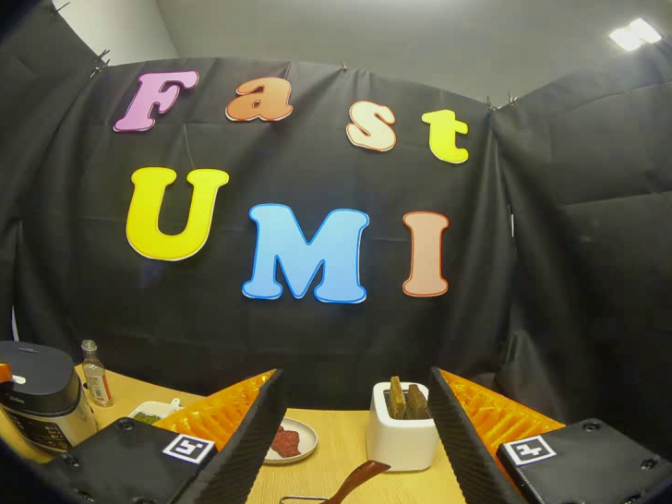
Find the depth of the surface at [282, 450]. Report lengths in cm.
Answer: The depth is 47.2 cm.
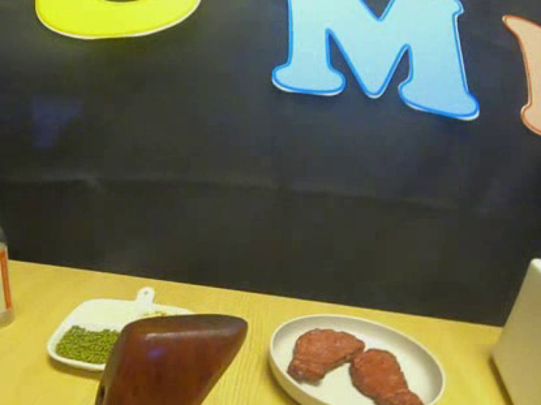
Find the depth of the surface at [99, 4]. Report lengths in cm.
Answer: The depth is 60.3 cm.
